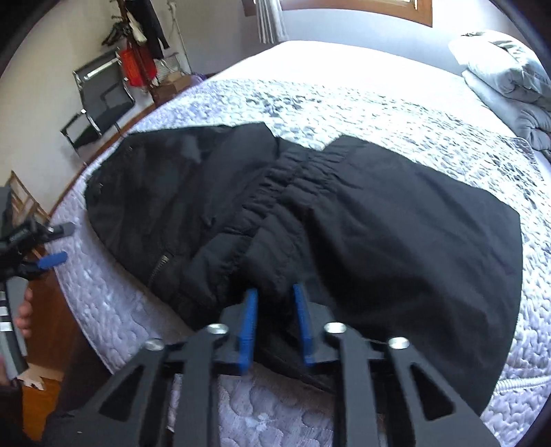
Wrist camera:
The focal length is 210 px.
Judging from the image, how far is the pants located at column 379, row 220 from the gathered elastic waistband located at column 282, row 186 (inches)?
3.2

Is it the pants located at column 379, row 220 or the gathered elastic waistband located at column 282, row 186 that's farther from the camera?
gathered elastic waistband

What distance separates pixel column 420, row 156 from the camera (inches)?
10.1

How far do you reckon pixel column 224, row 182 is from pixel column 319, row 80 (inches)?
22.0

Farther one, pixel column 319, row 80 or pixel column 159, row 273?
pixel column 319, row 80

